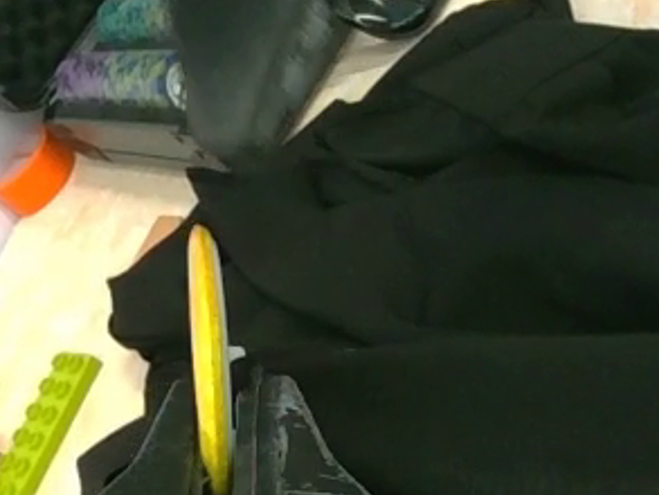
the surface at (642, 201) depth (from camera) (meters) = 0.338
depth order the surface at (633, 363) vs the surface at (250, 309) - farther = surface at (250, 309)
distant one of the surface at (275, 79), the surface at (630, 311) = surface at (630, 311)
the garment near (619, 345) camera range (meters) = 0.296
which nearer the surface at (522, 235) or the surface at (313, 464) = surface at (313, 464)
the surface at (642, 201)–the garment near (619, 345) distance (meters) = 0.064
